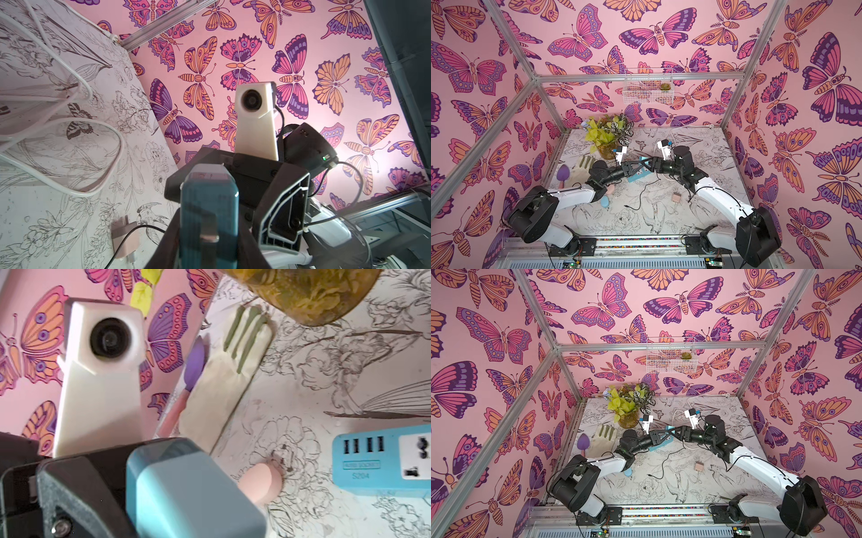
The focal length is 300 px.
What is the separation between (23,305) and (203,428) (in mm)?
426

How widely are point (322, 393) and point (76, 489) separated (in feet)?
1.038

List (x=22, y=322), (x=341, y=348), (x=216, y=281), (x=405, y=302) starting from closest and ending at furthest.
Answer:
(x=405, y=302)
(x=341, y=348)
(x=22, y=322)
(x=216, y=281)

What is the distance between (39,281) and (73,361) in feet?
1.845

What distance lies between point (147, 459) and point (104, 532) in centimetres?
2.8

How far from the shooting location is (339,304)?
37.1cm

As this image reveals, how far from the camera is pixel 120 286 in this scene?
665mm

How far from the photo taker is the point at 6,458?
7.81 inches

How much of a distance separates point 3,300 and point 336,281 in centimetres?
59.4

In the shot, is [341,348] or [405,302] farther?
[341,348]

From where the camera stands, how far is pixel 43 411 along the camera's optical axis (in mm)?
654

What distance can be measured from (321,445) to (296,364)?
115mm

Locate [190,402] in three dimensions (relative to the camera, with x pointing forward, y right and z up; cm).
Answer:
(58.6, -5.1, 0.3)

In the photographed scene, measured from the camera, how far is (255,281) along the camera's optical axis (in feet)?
1.152

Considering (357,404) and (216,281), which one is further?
(216,281)

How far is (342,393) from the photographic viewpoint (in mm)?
351

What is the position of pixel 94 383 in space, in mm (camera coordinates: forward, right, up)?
(161, -65, 10)

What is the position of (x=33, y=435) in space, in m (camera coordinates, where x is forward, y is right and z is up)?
(0.656, -0.396, -0.063)

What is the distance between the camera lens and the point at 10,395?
0.616 m

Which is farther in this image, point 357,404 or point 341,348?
point 341,348

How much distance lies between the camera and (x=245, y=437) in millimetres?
455

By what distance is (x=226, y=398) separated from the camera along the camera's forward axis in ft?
1.673

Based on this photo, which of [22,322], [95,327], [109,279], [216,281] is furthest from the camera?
[216,281]
